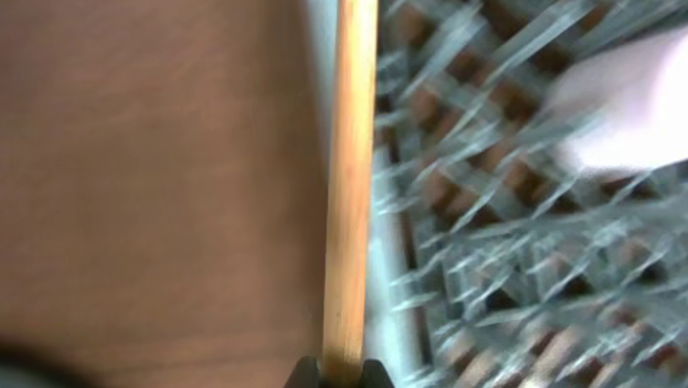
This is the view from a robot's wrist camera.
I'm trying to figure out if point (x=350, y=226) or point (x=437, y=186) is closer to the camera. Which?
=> point (x=350, y=226)
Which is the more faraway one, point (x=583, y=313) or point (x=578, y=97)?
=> point (x=583, y=313)
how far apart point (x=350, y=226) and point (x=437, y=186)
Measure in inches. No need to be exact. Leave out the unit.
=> 9
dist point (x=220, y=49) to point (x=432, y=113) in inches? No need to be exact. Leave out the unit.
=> 6
